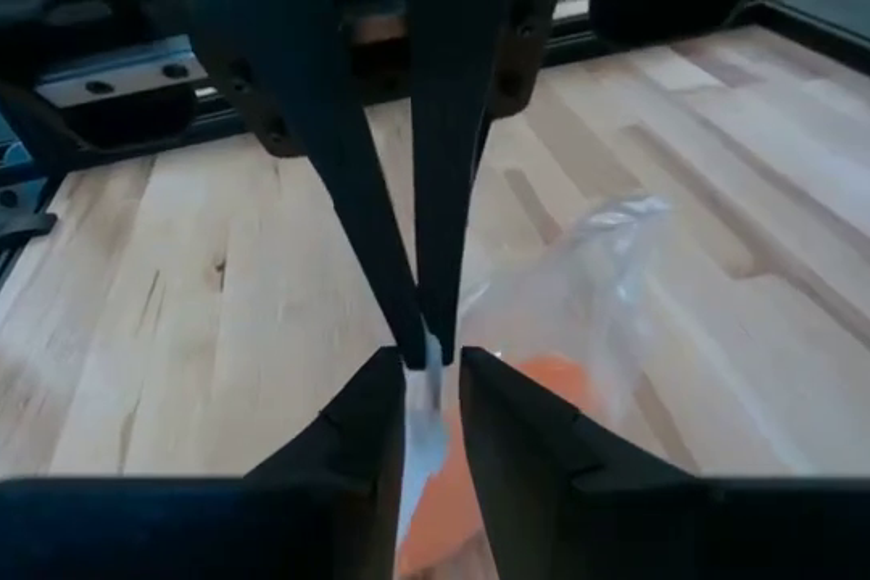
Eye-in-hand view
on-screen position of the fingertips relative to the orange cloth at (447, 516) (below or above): Above
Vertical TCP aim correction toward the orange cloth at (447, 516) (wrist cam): Down
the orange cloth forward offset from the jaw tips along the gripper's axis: 7.8 centimeters
